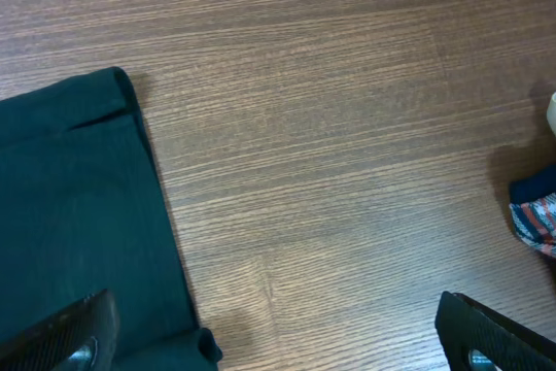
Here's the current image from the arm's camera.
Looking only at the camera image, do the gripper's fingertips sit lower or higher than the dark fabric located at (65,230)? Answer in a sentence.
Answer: In the camera image, the gripper's fingertips appear lower than the dark fabric located at (65,230).
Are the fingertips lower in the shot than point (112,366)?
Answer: No.
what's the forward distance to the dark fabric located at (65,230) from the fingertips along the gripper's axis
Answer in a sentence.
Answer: Along the gripper's pointing direction, the dark fabric located at (65,230) lies ahead of the fingertips by 11.8 cm.
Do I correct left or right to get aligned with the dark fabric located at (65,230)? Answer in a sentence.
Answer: Relative to my fingers, the dark fabric located at (65,230) is on my left.
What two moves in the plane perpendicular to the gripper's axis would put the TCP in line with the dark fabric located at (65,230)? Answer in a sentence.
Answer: The gripper should go 14.9 cm to the left and 5.0 cm down.
